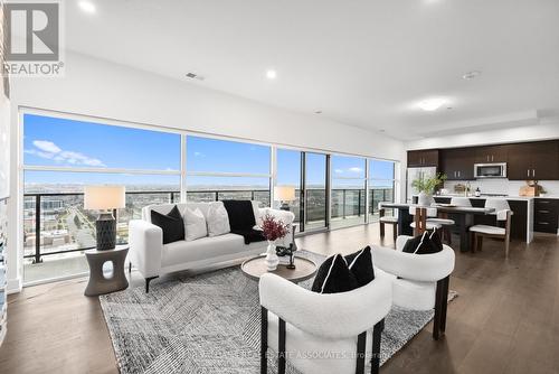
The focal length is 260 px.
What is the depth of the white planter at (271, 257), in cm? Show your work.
Opposite edges: (272, 240), (272, 271)
True size ~ 30.6 cm
Apparent size = 271 - 240 = 31 px
Depth = focal length * true size / apparent size = 260 * 30.6 / 31 = 256.6 cm
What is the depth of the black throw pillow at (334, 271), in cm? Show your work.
Opposite edges: (311, 285), (357, 285)
True size ~ 22.7 cm
Apparent size = 357 - 311 = 46 px
Depth = focal length * true size / apparent size = 260 * 22.7 / 46 = 128.3 cm
